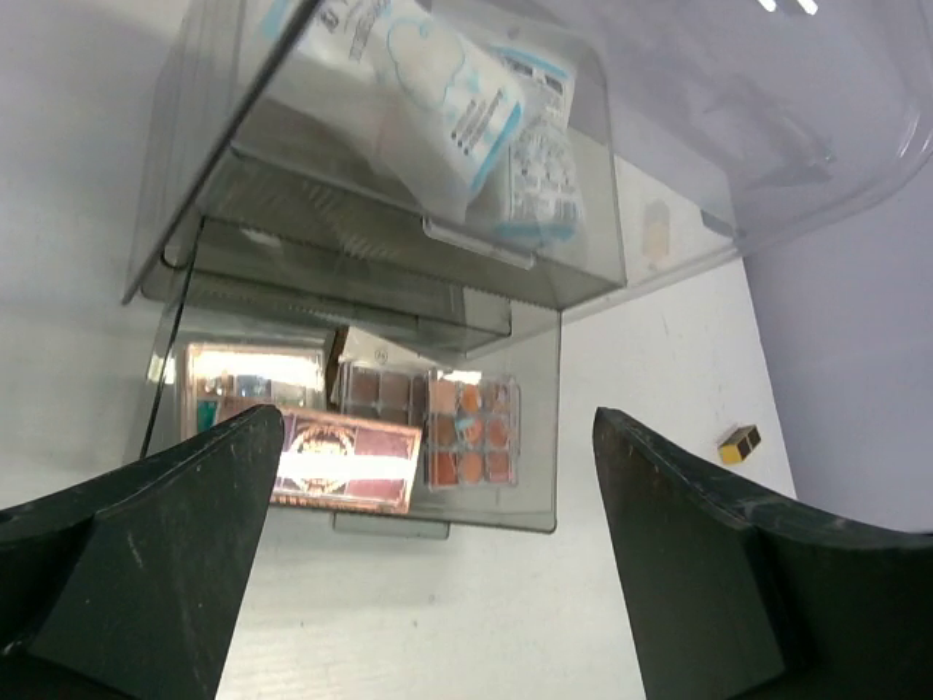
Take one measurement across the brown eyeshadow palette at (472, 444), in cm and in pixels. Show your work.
True size ≈ 6.7 cm
Edge pixels: (472, 372), (472, 484)
Apparent size = 484 - 372 = 112 px
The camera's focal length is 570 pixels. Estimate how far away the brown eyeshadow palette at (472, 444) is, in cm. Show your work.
Depth = focal length * true size / apparent size = 570 * 6.7 / 112 = 34.1 cm
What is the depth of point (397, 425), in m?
0.303
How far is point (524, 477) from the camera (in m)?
0.366
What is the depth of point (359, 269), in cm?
32.5
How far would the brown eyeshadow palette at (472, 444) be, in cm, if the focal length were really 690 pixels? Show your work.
Depth = focal length * true size / apparent size = 690 * 6.7 / 112 = 41.3 cm
